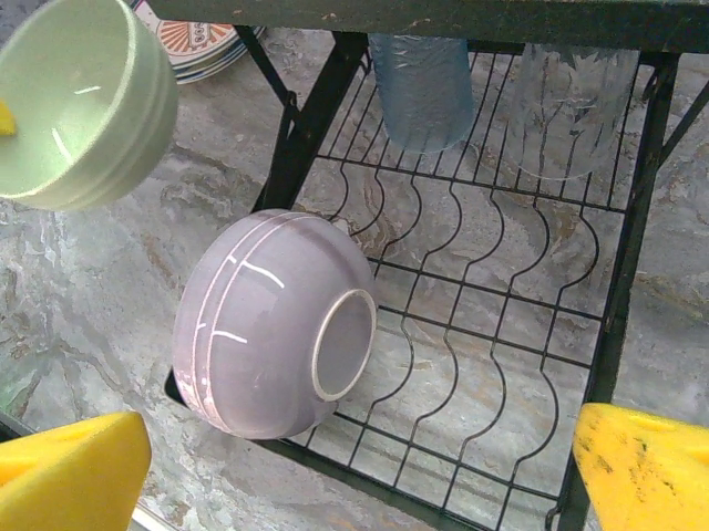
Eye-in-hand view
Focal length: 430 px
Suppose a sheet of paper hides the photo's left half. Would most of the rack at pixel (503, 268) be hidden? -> No.
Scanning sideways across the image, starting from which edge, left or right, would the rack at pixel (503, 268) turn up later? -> Left.
